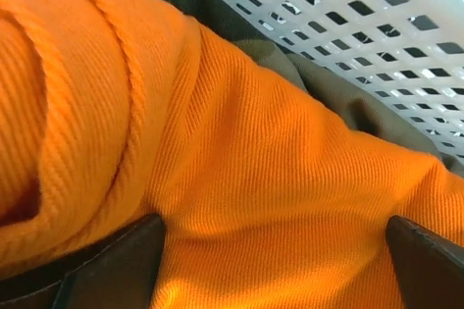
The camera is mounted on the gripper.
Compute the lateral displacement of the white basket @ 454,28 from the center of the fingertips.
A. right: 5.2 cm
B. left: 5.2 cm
A
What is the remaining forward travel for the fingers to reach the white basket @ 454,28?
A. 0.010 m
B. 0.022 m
B
